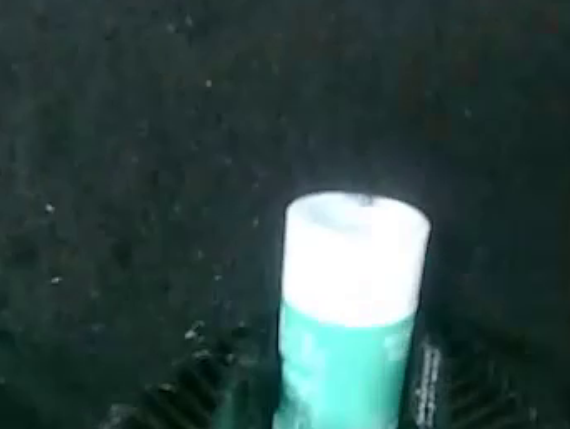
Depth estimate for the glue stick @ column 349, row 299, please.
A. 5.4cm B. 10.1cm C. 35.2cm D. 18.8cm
B

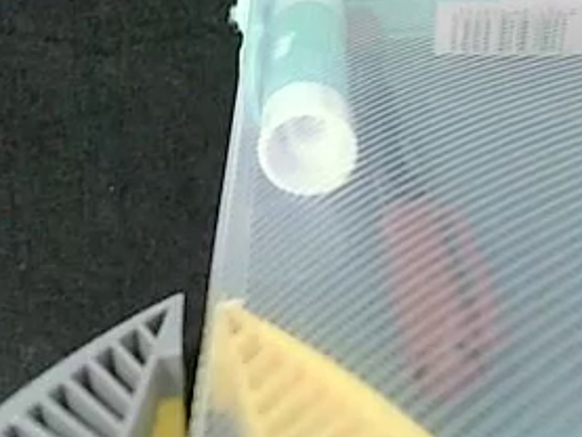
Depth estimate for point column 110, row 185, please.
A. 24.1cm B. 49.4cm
A

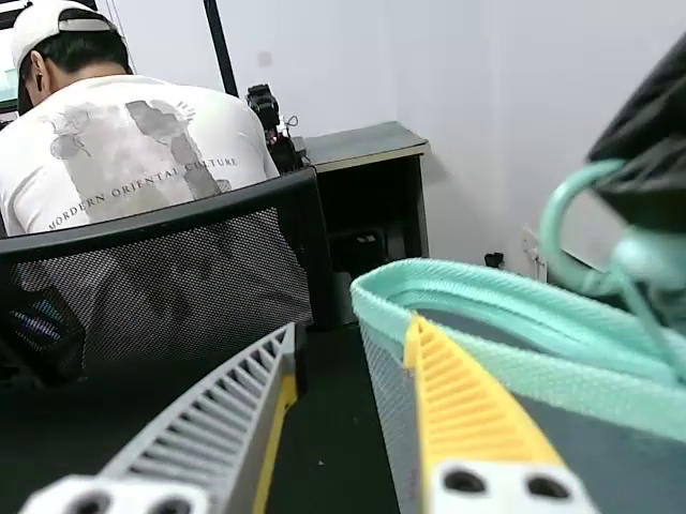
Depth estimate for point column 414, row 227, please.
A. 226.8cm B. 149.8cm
A

